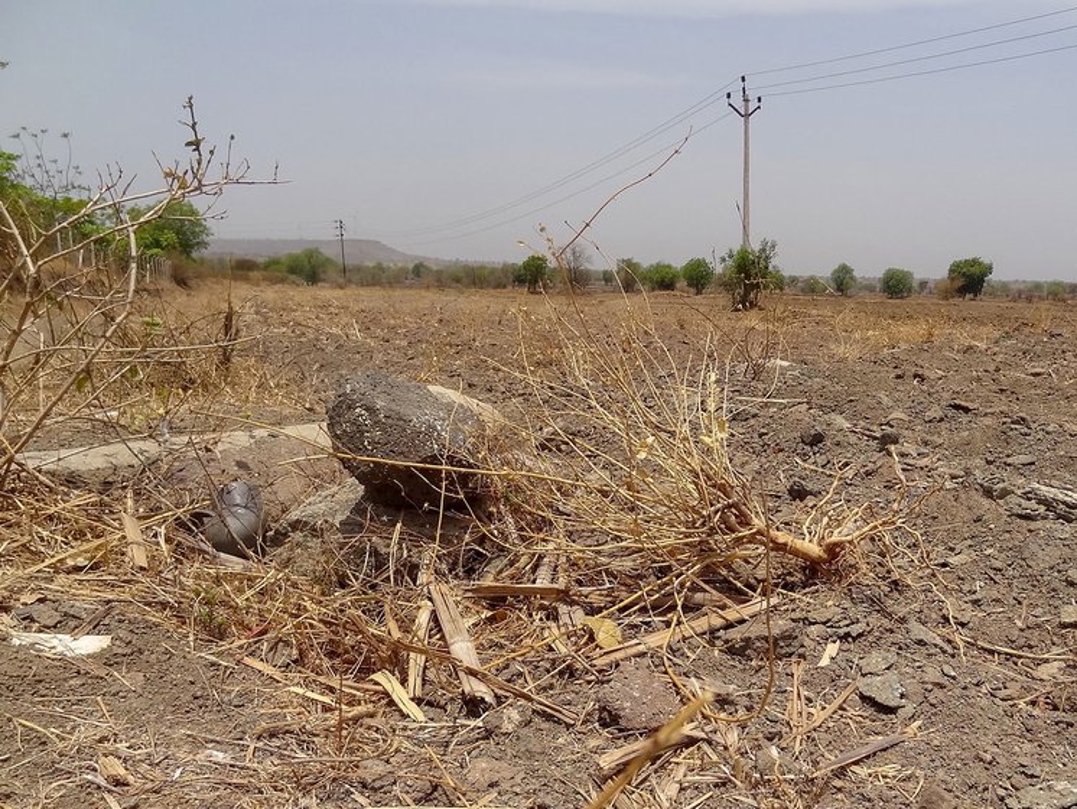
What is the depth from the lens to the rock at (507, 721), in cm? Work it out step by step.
Edges: (484, 729), (531, 709)
Physical size across the view: about 15.6 cm
Size in the image = sqrt((531 - 484)^2 + (729 - 709)^2) = 51 px
Focal length: about 850 px
Depth = focal length * physical size / size in the image = 850 * 15.6 / 51 = 260.0 cm
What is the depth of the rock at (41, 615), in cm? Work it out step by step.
Edges: (17, 618), (62, 613)
Physical size across the view: about 16.0 cm
Size in the image = sqrt((62 - 17)^2 + (618 - 613)^2) = 45 px
Depth = focal length * physical size / size in the image = 850 * 16.0 / 45 = 302.2 cm
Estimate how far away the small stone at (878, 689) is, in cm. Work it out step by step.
Edges: (857, 690), (905, 690)
Physical size across the view: about 14.5 cm
Size in the image = 905 - 857 = 48 px
Depth = focal length * physical size / size in the image = 850 * 14.5 / 48 = 256.8 cm
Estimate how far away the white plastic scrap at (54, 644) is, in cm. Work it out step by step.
Edges: (10, 642), (109, 646)
Physical size across the view: about 32.9 cm
Size in the image = sqrt((109 - 10)^2 + (646 - 642)^2) = 99 px
Depth = focal length * physical size / size in the image = 850 * 32.9 / 99 = 282.5 cm
